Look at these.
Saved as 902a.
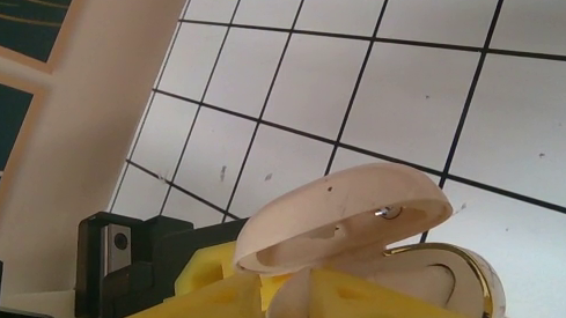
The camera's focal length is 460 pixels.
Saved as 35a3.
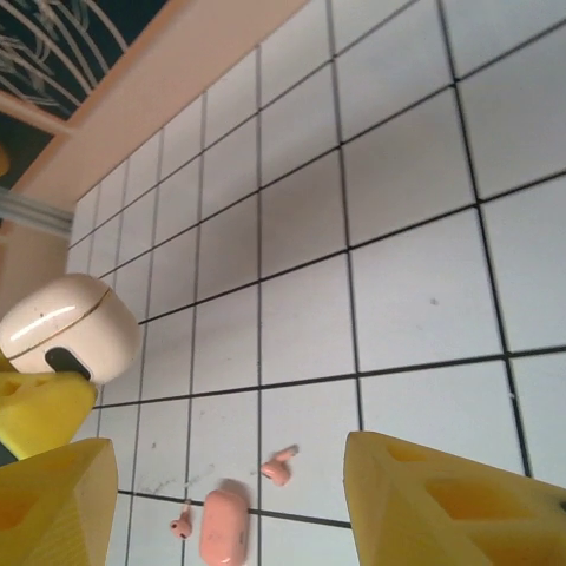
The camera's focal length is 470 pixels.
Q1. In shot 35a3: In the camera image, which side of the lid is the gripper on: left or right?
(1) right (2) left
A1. 1

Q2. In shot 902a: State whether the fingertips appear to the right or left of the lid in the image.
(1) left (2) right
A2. 1

